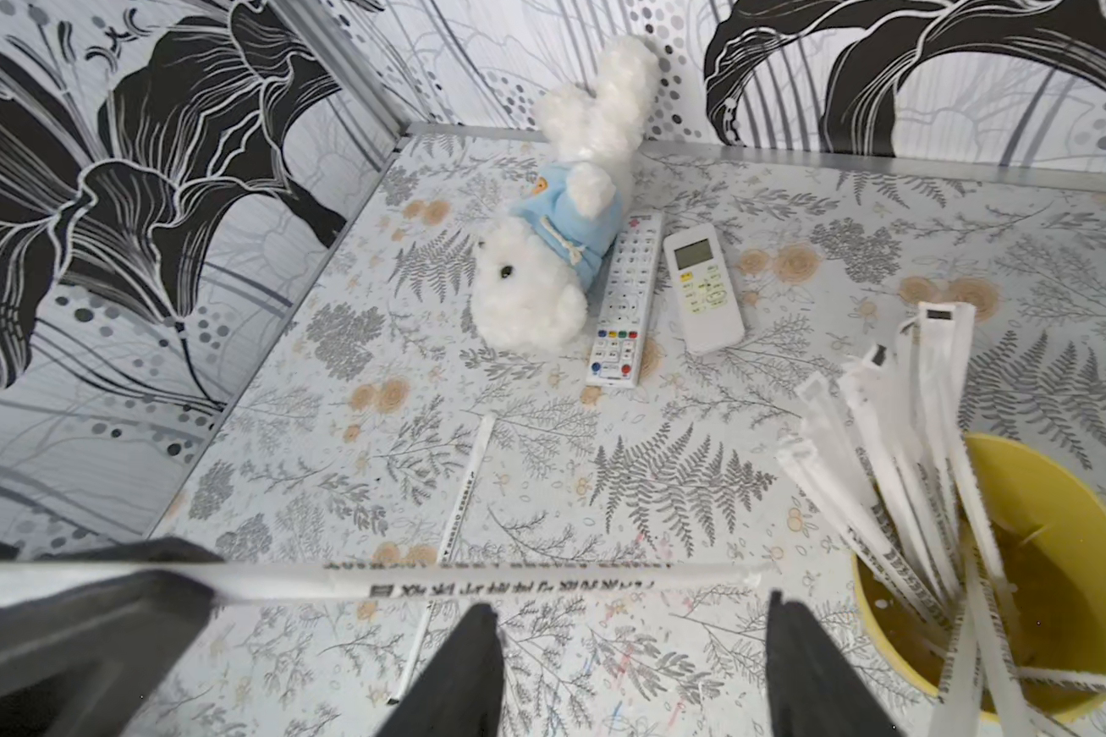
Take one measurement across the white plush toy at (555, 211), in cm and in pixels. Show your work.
True span: about 29.6 cm
Opposite edges: (508, 350), (616, 38)
Span in pixels = sqrt((616 - 508)^2 + (350 - 38)^2) = 330 px
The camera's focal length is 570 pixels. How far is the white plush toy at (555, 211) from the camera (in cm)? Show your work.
Distance = focal length * true span / span in pixels = 570 * 29.6 / 330 = 51.1 cm
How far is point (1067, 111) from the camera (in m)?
0.48
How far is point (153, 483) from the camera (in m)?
0.70
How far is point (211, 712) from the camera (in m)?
0.51
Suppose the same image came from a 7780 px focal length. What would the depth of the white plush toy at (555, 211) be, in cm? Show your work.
Distance = focal length * true span / span in pixels = 7780 * 29.6 / 330 = 697.8 cm
